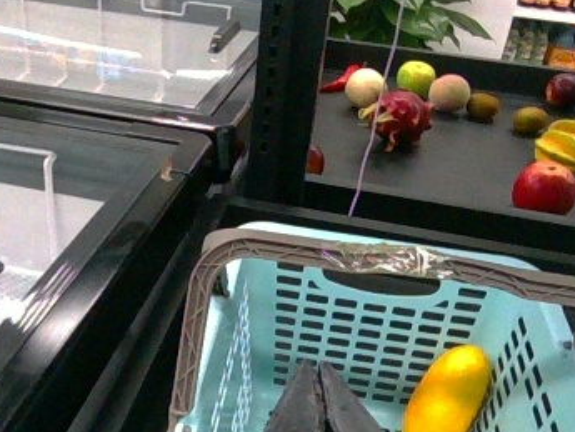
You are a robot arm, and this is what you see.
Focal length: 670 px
Give me the range from the camera to the black upright post seen at (299, 15).
=> 80.5 cm
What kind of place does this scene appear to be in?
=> It looks like a grocery store or a mock-up of one, with fruit on display and freezer cases.
Distance of pixel (447, 414) from the lens?
=> 60.9 cm
Depth estimate for the mango seen at (449, 399), please.
=> 61.0 cm
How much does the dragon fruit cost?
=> I can't tell, because no price for it can be seen in the photo.
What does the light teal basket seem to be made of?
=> It seems to be made of plastic.
